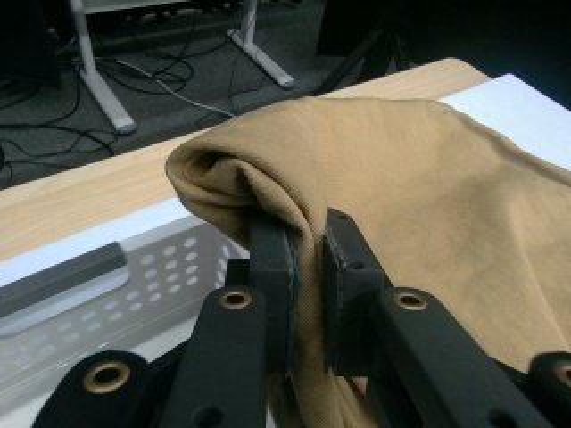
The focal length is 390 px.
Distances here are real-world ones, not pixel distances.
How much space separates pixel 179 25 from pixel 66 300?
193.5 cm

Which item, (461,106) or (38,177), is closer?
(461,106)

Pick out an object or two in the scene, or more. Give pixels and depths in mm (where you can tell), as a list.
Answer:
- white perforated basket [20,339]: 217 mm
- tan garment [422,195]

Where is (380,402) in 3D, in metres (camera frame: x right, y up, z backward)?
(0.017, -0.033, -0.069)

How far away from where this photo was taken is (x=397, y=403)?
2.62 inches

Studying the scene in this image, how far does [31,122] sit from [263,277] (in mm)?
1555

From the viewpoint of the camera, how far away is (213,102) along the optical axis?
5.056ft

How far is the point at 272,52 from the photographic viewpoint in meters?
1.847

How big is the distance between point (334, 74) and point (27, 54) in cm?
113.4

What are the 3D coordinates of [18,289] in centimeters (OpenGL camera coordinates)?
(-14.4, -4.1, -19.9)

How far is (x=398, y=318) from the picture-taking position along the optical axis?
67mm

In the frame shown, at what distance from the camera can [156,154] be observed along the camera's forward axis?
1.393 feet

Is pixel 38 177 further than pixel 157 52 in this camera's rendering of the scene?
No

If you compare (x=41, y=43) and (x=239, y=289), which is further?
(x=41, y=43)

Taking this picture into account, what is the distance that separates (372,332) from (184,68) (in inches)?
69.33

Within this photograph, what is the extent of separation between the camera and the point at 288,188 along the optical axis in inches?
3.52

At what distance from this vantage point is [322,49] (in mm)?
1624

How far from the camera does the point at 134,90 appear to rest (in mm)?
1500
